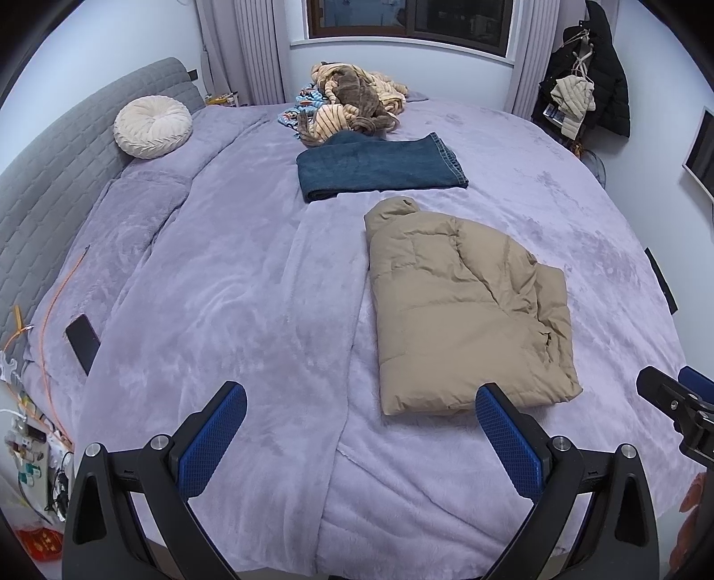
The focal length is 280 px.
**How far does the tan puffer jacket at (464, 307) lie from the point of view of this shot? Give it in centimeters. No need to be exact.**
approximately 33 centimeters

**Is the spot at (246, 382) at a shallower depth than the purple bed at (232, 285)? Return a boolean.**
true

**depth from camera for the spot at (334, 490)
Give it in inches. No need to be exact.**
approximately 12 inches

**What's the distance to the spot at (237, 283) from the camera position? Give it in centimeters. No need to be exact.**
approximately 47 centimeters

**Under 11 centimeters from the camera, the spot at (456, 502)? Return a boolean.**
false

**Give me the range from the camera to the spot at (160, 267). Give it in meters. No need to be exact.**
approximately 0.48 meters

